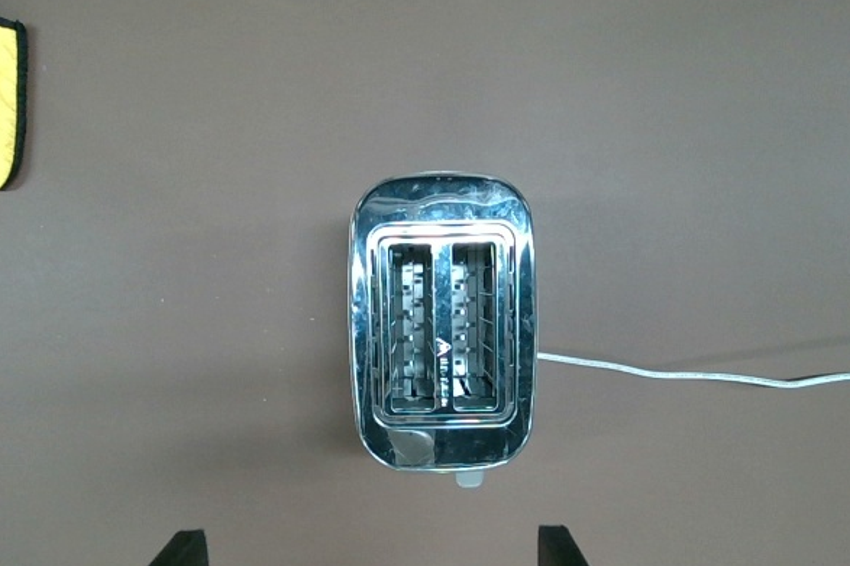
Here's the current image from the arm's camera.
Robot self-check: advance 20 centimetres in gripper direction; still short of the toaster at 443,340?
Yes
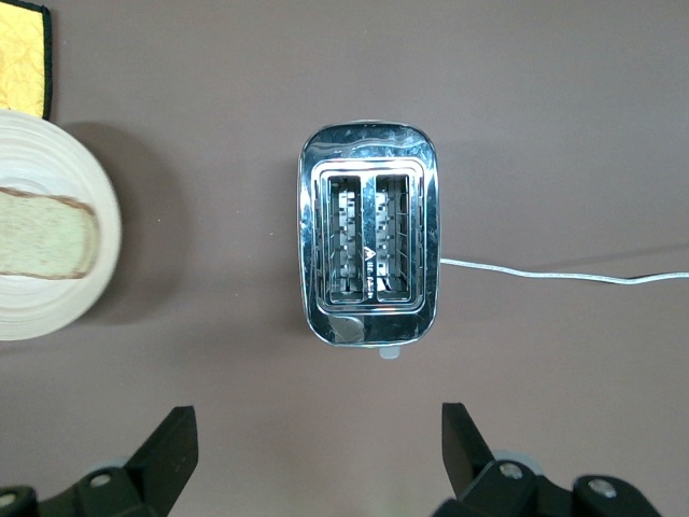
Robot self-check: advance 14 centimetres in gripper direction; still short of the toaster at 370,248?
Yes
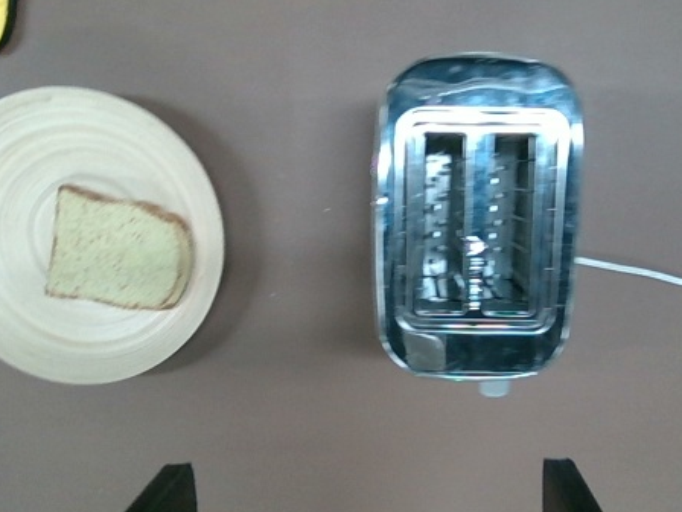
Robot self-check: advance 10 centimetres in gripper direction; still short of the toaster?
Yes
